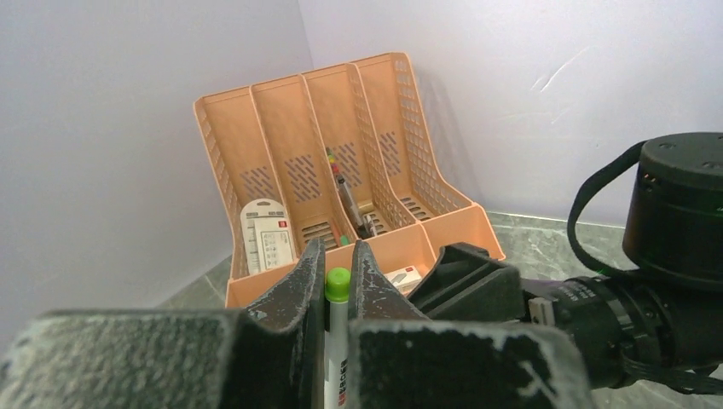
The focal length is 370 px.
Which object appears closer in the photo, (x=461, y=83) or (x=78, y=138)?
(x=78, y=138)

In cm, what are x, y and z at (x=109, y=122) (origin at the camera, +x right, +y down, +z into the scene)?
(-34.9, -11.8, 50.7)

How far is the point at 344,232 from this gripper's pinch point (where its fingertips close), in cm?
43.6

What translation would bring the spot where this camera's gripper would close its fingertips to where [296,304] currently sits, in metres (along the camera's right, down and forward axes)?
(-0.008, 0.005, -0.067)

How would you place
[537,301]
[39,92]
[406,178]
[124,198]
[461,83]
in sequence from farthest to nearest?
[406,178], [461,83], [124,198], [39,92], [537,301]

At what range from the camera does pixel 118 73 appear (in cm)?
50.7

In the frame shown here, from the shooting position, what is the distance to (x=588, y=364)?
17.8 cm

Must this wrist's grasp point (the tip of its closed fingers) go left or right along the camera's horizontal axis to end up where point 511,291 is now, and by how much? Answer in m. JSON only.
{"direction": "right", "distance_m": 0.070}

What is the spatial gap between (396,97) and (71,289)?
1.877 feet

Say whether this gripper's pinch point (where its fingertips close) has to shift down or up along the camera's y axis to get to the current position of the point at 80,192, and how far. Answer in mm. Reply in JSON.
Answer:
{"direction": "up", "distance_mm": 36}

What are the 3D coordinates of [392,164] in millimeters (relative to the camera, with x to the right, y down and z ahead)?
(61, -80, 706)

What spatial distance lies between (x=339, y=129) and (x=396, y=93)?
11.8 cm

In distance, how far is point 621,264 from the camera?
45.4 cm

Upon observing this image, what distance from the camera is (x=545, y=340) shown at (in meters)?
0.03

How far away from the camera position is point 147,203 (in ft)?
1.85

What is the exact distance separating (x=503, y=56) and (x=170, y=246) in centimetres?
60.6

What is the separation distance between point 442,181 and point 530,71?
0.679 feet

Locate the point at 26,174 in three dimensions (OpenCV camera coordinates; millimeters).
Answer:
(-407, -40, 443)

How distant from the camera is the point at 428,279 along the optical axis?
0.20 metres

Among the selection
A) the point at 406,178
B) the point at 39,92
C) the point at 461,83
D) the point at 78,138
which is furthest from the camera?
the point at 406,178

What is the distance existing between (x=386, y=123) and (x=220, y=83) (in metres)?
0.30

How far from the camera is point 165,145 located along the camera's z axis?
0.57 metres

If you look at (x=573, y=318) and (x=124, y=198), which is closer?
(x=573, y=318)

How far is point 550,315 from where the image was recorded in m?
0.16

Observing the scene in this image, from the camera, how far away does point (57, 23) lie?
0.45 meters

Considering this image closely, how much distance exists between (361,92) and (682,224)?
49.1 cm
